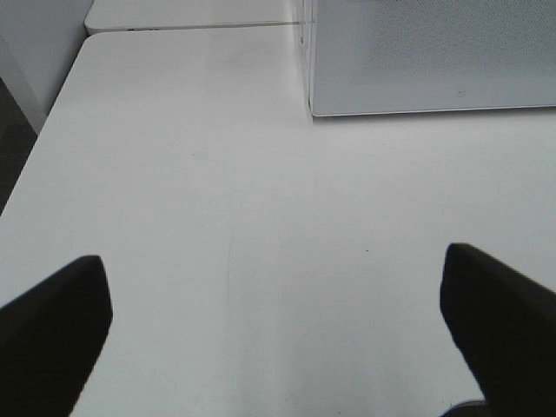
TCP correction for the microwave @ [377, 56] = Right: 11.9 cm, up: 4.0 cm.
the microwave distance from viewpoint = 48.1 cm.
